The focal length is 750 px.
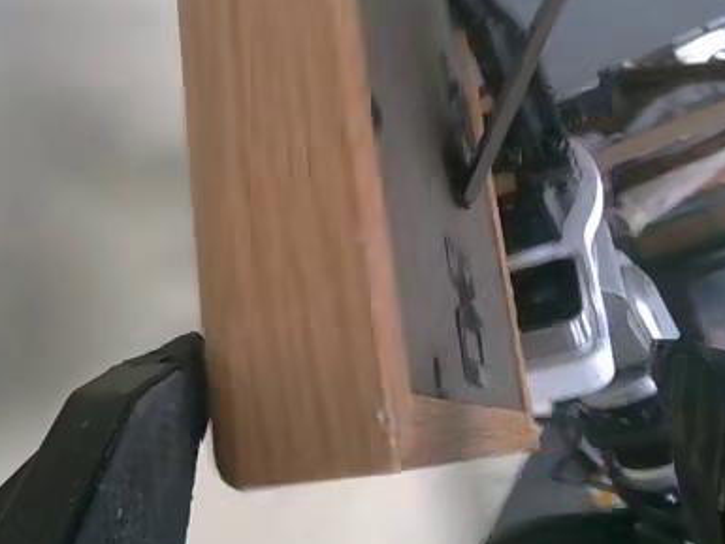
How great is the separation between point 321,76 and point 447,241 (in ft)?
0.12

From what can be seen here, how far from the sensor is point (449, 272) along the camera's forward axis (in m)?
0.12

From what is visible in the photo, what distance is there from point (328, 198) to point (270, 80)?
0.02 metres

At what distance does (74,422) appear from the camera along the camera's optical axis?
0.240 feet

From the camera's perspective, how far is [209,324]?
0.10m

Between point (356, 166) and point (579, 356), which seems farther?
point (579, 356)

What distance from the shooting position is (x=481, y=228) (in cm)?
15.8

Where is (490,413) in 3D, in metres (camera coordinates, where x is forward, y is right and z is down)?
(0.132, 0.023, 0.025)

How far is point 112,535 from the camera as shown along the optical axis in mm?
66

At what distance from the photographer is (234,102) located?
0.10 m

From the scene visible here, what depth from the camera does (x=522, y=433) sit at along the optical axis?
0.16 m

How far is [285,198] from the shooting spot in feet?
0.31

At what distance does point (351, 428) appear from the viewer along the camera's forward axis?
0.274ft

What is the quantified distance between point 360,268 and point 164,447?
0.097ft

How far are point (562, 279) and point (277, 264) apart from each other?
0.553ft

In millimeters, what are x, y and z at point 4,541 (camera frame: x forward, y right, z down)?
(60, -30, 22)

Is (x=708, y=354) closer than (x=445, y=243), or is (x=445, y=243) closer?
(x=708, y=354)

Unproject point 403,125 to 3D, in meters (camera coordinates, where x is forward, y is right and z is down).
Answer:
(0.110, 0.006, -0.021)

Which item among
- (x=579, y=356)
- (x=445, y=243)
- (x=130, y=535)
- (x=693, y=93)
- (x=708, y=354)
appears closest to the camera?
(x=130, y=535)

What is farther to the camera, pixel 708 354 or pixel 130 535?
pixel 708 354

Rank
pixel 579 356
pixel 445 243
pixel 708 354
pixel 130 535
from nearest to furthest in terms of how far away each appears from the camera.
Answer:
pixel 130 535, pixel 708 354, pixel 445 243, pixel 579 356

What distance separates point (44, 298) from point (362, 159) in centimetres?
18.8

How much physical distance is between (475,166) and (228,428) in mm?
91
